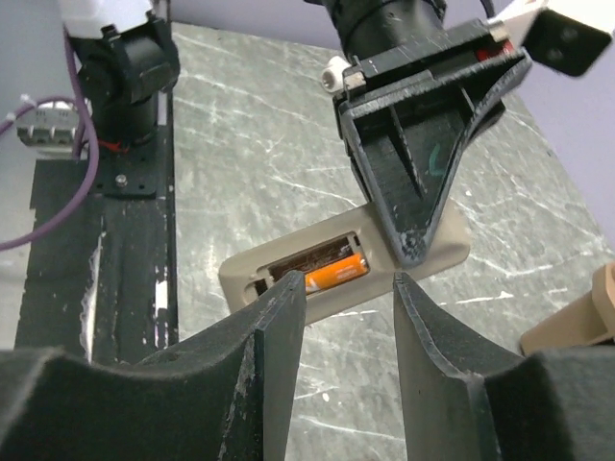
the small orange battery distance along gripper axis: 39 mm
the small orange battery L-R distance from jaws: left by 3 mm
